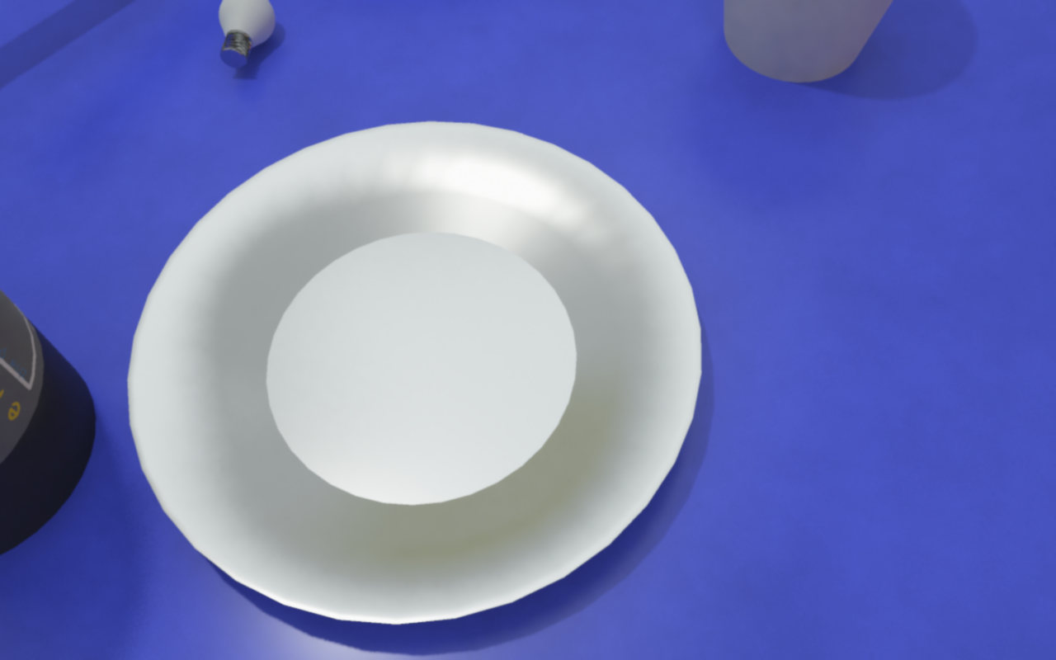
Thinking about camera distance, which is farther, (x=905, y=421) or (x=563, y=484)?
(x=905, y=421)

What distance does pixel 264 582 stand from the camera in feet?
0.910

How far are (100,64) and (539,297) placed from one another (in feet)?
0.793

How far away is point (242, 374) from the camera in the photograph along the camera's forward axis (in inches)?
12.99

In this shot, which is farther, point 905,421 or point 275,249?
point 275,249

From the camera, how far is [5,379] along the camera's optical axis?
0.271 m

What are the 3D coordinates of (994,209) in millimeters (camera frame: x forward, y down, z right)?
(370, -49, 189)

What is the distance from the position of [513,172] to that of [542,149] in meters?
0.014

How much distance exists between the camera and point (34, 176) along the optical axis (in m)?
0.388

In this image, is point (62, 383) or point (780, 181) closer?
point (62, 383)

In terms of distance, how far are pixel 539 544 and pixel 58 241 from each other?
0.772ft

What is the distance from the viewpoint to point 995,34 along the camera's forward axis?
1.383ft

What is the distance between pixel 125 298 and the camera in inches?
14.02

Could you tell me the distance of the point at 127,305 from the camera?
0.354 meters

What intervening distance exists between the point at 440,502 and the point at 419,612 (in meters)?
0.044

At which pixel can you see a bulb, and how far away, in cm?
(244, 28), 40.7 cm

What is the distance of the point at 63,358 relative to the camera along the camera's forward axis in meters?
0.323

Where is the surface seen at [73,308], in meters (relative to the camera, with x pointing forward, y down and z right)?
(0.354, -0.008, -0.176)
